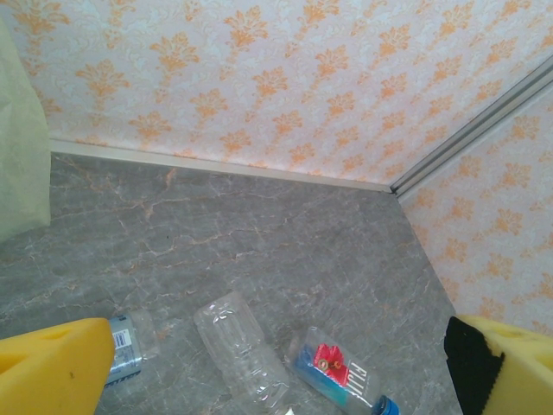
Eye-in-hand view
Prompt: Would a coin placed midway between the blue-labelled bottle at 128,347 and the red-marked bottle at 333,373 be on the left of the red-marked bottle at 333,373 in the photo?
Response: yes

Prompt: From the camera's view, to catch the red-marked bottle at 333,373 before it topples sideways into the blue-labelled bottle at 128,347, put the support on its right or left side?
Response: left

